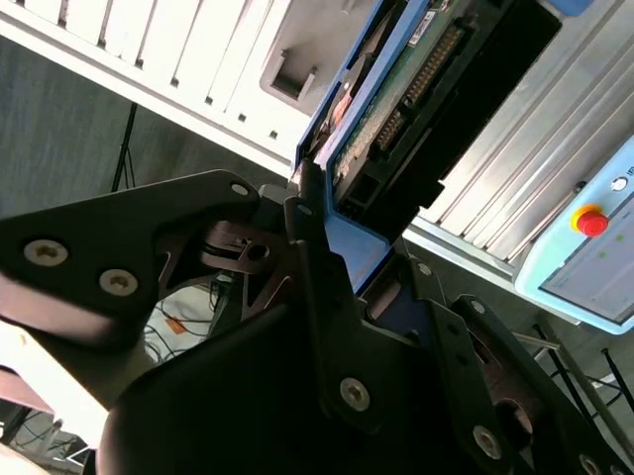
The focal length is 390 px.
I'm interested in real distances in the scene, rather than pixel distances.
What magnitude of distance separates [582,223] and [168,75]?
490 millimetres

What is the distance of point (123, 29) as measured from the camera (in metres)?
0.397

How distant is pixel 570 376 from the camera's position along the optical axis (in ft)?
5.120

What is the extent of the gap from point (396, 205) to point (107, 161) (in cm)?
143.3

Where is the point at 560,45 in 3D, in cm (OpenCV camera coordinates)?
(25.1, -19.5, 39.8)

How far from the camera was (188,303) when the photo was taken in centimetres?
145.4

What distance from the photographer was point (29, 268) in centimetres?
6.6

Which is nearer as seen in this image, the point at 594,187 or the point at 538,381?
the point at 538,381

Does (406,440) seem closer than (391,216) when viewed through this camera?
Yes

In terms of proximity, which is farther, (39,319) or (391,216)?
(391,216)

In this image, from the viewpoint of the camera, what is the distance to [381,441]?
6.8cm

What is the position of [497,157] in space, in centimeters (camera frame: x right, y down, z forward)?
(21.5, -9.1, 46.2)

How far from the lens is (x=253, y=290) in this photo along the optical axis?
0.368 ft

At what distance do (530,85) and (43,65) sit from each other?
135.7cm

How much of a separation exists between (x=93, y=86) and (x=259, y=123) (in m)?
1.044

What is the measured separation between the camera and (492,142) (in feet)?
1.482

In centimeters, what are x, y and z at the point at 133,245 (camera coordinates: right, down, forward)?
(-3.7, 0.2, 7.9)

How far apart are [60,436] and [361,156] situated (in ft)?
7.723

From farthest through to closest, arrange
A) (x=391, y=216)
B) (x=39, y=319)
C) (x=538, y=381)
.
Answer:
(x=391, y=216) → (x=538, y=381) → (x=39, y=319)

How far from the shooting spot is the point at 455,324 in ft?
0.332

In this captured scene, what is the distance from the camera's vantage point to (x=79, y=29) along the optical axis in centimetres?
39.7

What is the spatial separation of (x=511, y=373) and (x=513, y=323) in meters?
1.777

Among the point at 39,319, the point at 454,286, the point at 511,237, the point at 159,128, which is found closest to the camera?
the point at 39,319
